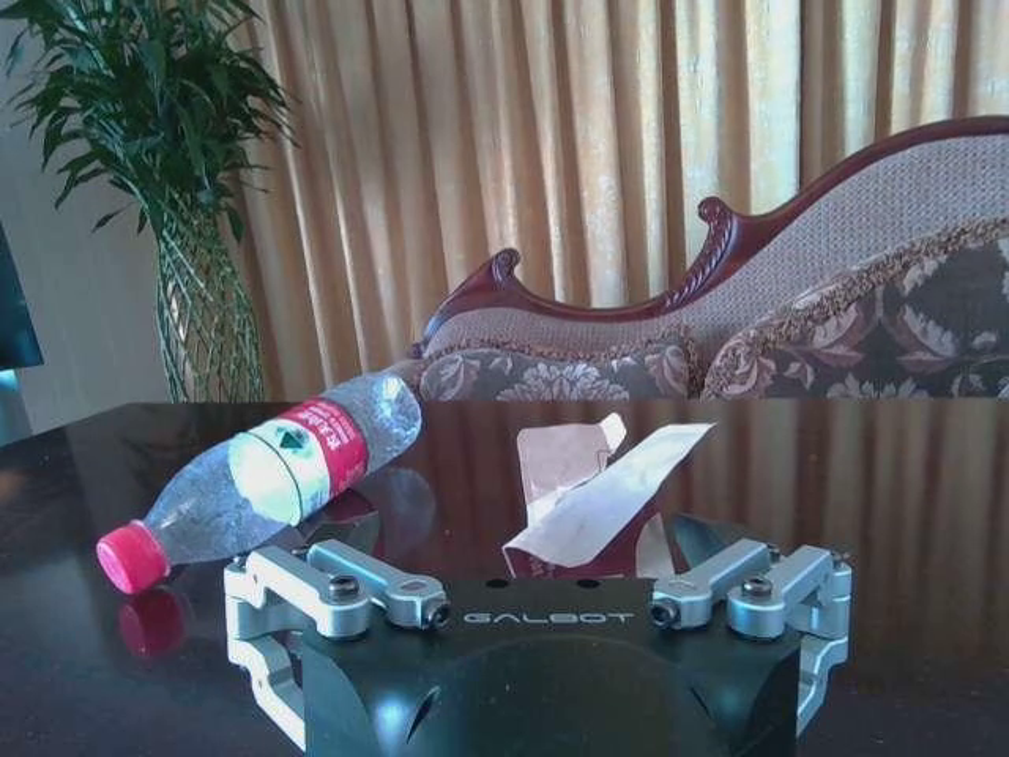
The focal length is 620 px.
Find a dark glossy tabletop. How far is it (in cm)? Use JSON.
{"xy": [883, 473], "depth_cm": 34.5}
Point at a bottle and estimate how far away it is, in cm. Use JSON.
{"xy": [262, 480], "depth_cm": 34.4}
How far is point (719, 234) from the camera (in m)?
1.570
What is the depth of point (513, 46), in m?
2.099
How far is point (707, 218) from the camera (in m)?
1.573
